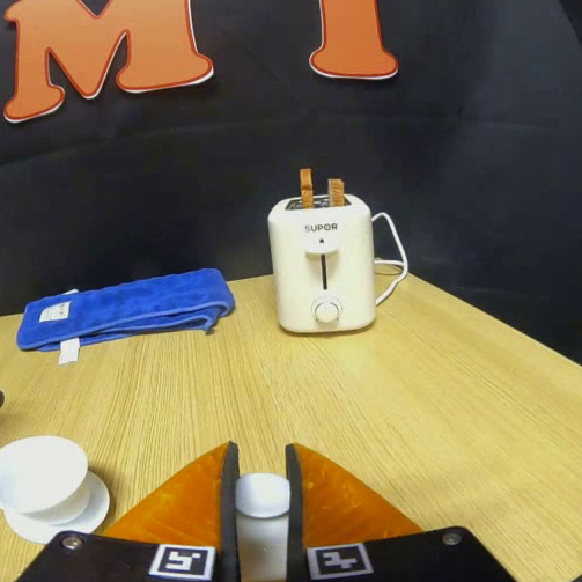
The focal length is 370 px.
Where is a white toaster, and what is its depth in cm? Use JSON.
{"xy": [317, 236], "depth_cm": 42.4}
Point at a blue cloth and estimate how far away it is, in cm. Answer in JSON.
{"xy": [168, 302], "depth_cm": 59.1}
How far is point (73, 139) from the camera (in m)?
0.565
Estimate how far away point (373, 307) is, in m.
0.461
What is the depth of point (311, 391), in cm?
34.9
